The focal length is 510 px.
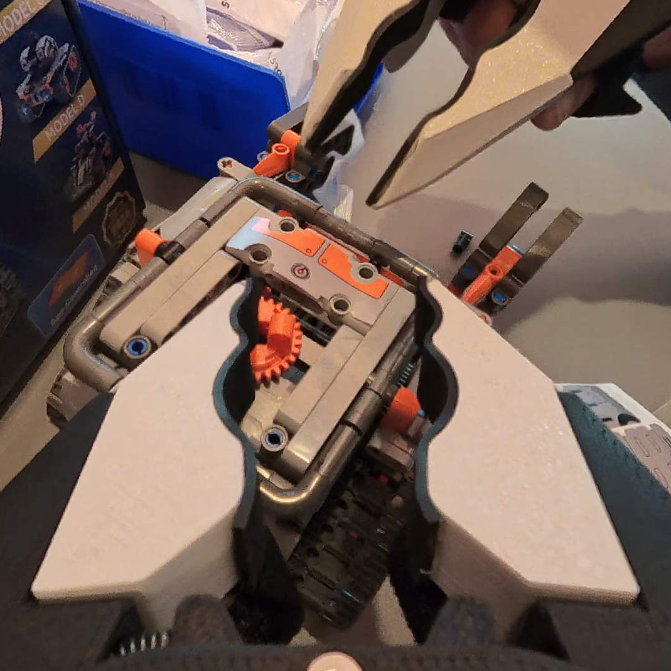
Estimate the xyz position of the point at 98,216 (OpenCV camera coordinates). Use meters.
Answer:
(-0.121, -0.061, 0.260)

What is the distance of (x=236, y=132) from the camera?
0.275 meters

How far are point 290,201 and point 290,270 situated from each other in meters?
0.035

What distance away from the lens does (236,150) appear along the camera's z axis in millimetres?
289

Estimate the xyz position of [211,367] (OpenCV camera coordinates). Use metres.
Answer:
(-0.024, 0.006, 0.098)

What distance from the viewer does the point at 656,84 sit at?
247 mm

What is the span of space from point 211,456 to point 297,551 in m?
0.128

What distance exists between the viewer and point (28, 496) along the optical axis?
0.073 metres

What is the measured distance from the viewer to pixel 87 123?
0.232 meters

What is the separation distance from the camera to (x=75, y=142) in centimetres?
22.8

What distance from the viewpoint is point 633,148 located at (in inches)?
16.21

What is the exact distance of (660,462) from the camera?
0.249m

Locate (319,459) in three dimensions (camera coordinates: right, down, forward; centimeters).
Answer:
(-0.4, 3.4, 13.9)

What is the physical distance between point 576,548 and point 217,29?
1.085ft

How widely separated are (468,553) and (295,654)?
2.7 centimetres

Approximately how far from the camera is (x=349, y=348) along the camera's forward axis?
15.7 cm
